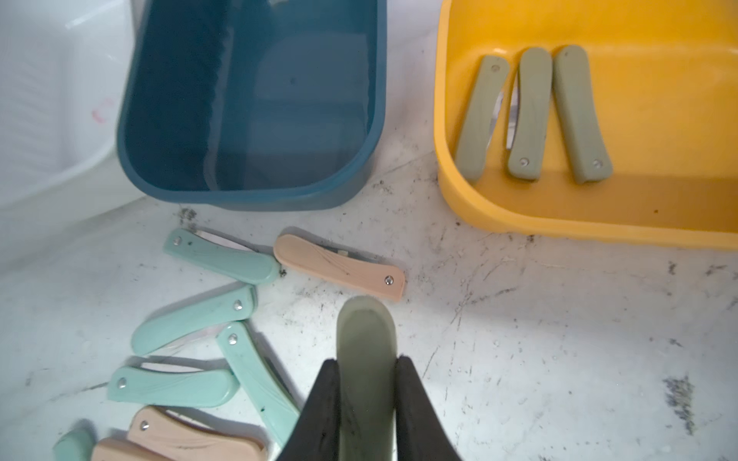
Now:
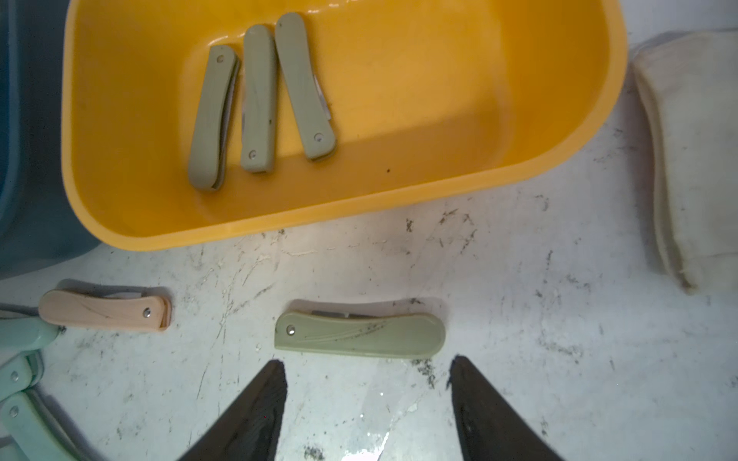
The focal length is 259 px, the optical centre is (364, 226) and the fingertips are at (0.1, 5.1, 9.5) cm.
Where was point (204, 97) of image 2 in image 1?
[478, 98]
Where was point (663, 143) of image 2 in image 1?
out of view
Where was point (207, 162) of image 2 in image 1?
[477, 155]
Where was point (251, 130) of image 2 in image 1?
[524, 139]
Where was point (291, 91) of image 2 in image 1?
[571, 115]
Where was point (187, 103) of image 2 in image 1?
[452, 99]
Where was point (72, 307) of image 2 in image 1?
[310, 254]
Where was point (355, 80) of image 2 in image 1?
[627, 119]
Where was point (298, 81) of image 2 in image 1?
[580, 107]
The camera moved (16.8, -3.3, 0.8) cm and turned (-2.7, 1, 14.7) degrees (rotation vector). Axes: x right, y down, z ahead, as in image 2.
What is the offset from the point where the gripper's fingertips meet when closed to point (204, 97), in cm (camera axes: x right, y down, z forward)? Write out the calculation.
Match in image 1: (478, 98)
Lens distortion: small
Corrected for the turn = (478, 98) rotated by (2.7, -1, -14.7) degrees = (437, 58)
Disparity in x = 437 - 204 = 233 px
Pixels from centre = 437 - 364 = 73 px
Depth = (focal length * move right - pixels from centre * move ahead) / disparity = (259 * 16.8 - 73 * 0.8) / 233 = (4351.2 - 58.4) / 233 = 4292.8 / 233 = 18.4 cm
Right of the camera: about -11.4 cm
Down from the camera: about -8.6 cm
From the fingertips = (right, down, depth) - fingertips = (-11.4, -8.6, 18.4) - (0.1, 5.1, 9.5) = (-11.5, -13.7, 8.9) cm
If I closed now, would that point be between the fingertips? no
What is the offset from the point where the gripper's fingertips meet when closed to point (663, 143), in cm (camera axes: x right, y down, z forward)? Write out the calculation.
Match in image 1: out of view, so can't triangulate
Depth: about 13.2 cm
Right of the camera: about 15.3 cm
Down from the camera: about -3.9 cm
From the fingertips = (right, down, depth) - fingertips = (15.3, -3.9, 13.2) - (0.1, 5.1, 9.5) = (15.2, -9.0, 3.7) cm
If I closed now, would that point be between the fingertips? no
